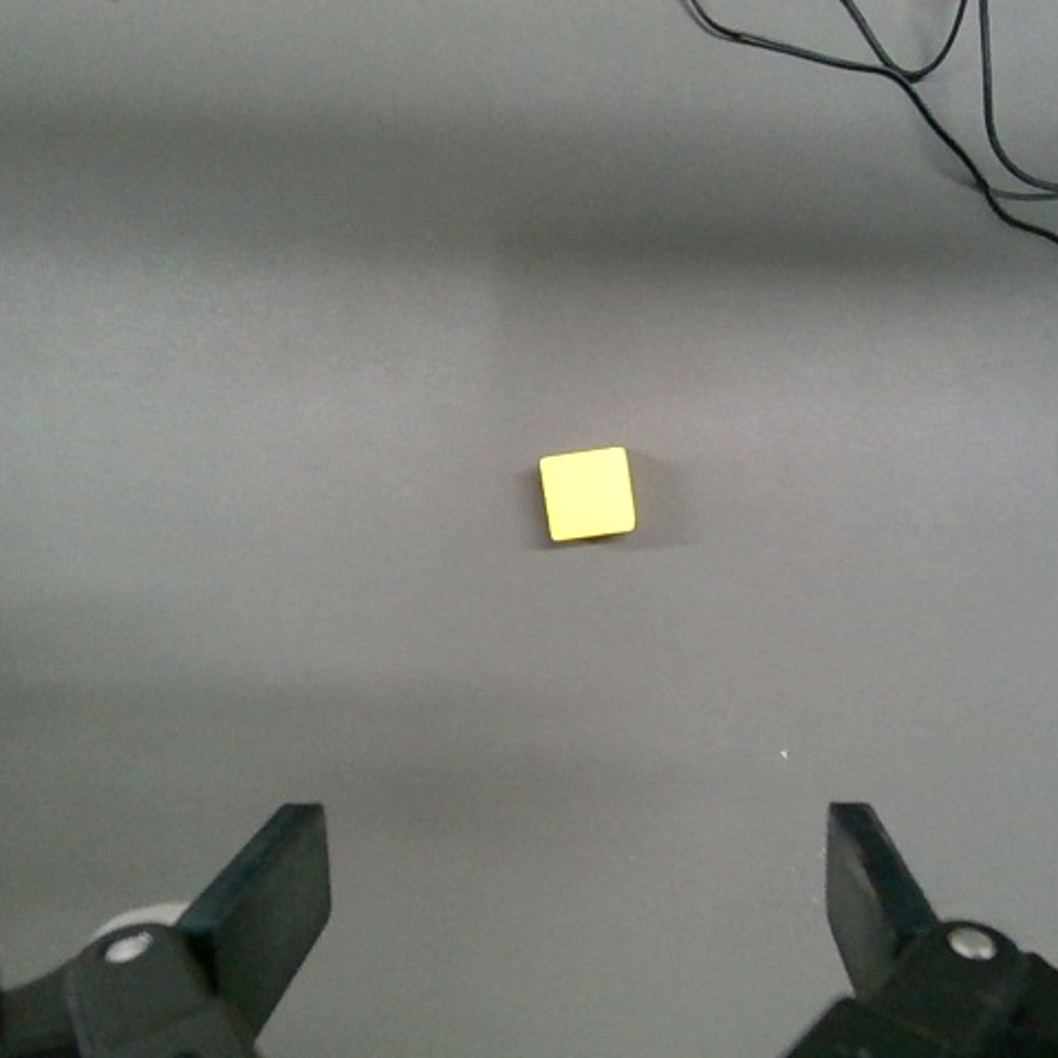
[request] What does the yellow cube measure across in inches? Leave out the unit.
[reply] 2.0
